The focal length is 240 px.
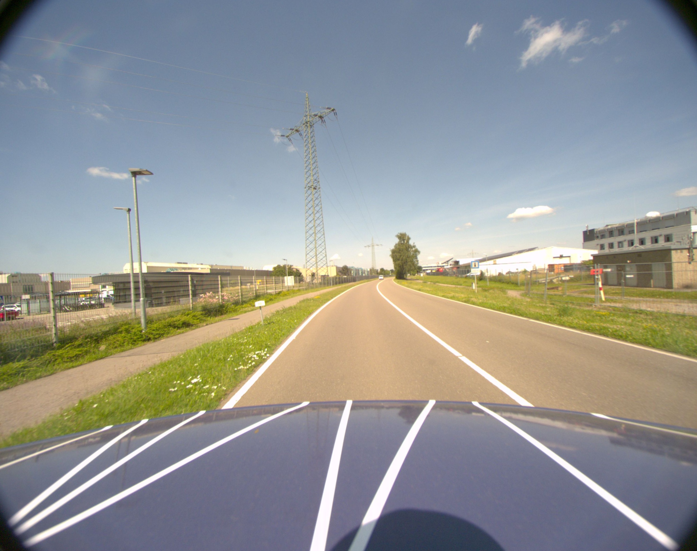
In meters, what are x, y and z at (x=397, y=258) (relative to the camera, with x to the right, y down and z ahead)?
(14.87, -6.36, 77.26)

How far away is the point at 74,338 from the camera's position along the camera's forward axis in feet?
20.6

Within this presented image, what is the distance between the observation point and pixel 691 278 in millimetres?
18686

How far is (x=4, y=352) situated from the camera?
5.15 meters

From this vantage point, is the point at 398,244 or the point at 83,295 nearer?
the point at 83,295

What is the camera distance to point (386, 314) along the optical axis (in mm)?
10640

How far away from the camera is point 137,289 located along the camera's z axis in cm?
735

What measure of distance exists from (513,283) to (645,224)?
6049 cm

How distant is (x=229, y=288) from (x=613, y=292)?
29.8 metres

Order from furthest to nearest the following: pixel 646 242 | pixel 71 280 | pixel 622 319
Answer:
pixel 646 242, pixel 622 319, pixel 71 280

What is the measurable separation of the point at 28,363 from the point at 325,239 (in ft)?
182

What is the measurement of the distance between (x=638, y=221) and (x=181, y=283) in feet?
326

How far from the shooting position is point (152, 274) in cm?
3066

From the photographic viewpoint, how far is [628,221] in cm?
6713

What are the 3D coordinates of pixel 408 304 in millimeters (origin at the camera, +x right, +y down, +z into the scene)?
(3221, 1477, 13525)

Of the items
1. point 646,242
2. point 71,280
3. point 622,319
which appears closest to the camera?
point 71,280

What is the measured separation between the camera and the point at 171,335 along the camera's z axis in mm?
8513

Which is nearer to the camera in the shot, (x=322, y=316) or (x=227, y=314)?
(x=322, y=316)

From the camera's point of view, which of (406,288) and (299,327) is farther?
(406,288)

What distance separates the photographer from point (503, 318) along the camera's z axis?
28.6 ft

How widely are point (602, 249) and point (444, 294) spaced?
91.9m

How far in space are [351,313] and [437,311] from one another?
3.80 m

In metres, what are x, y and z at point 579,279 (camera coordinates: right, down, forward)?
(29.41, 0.14, 31.32)
